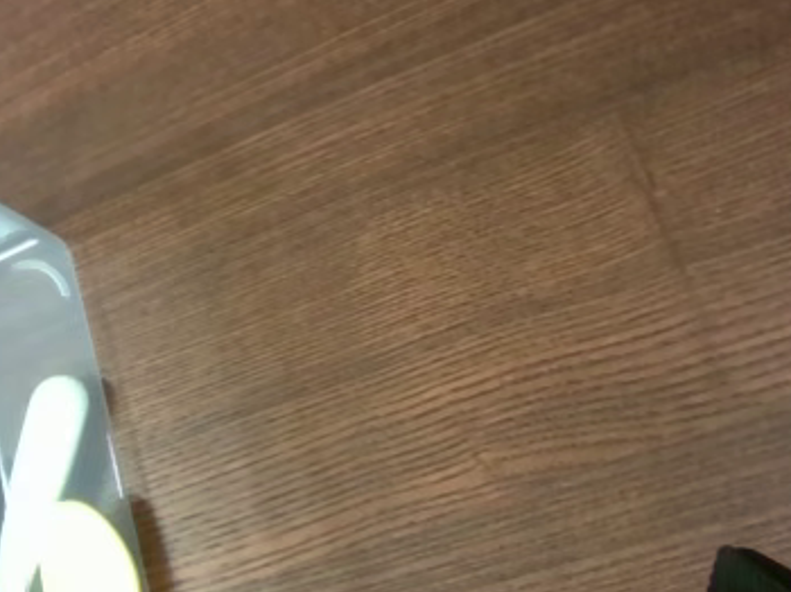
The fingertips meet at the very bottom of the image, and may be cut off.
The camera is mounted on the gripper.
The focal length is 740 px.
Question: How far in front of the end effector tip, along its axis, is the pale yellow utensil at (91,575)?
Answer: 115 millimeters

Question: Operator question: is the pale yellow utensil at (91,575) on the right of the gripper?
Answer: No

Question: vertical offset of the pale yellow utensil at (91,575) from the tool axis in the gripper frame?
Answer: Down by 113 millimeters

